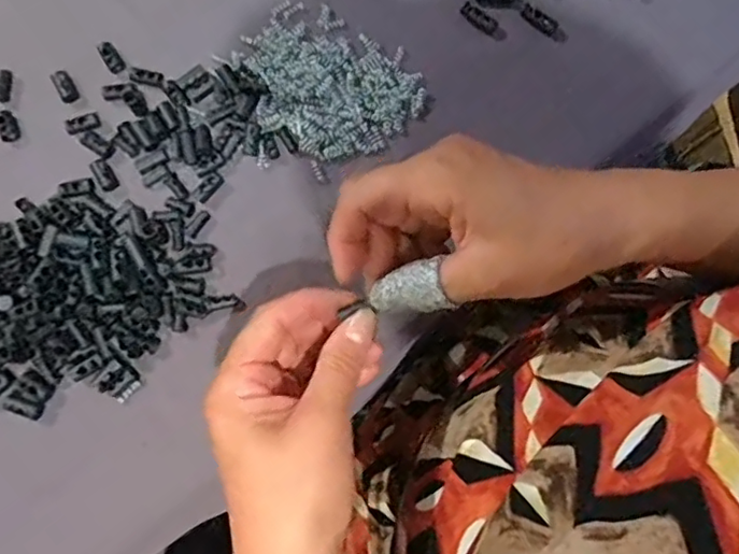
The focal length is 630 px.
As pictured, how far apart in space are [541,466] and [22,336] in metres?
0.28

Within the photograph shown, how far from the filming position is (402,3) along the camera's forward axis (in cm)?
39.8

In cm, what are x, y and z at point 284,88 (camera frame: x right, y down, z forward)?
(-5.1, -11.4, 38.0)

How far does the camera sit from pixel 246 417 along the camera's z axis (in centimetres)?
27.9

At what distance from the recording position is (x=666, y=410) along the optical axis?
0.762 feet

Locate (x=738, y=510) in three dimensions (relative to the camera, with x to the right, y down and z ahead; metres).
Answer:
(0.118, 0.074, 0.198)

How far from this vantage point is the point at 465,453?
30.3cm

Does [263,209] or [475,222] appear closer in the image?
[475,222]

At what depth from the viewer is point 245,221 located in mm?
373

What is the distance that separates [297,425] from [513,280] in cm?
11.0

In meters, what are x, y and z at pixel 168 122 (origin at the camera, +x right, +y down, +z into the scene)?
(-0.119, -0.092, 0.379)

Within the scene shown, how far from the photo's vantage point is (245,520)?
272 mm

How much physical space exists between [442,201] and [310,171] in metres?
0.14

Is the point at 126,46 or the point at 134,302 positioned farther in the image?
the point at 126,46

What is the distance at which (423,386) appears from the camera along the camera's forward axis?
40.4 centimetres

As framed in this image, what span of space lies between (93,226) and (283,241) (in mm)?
106

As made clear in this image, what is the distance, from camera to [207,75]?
384mm

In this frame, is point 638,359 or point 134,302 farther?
point 134,302

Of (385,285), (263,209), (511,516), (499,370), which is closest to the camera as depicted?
(511,516)

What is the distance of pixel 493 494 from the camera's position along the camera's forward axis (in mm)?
285

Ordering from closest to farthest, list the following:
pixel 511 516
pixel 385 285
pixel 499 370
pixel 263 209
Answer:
pixel 511 516 < pixel 385 285 < pixel 499 370 < pixel 263 209

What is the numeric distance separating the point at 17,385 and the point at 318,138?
0.698 feet

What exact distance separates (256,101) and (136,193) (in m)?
0.09
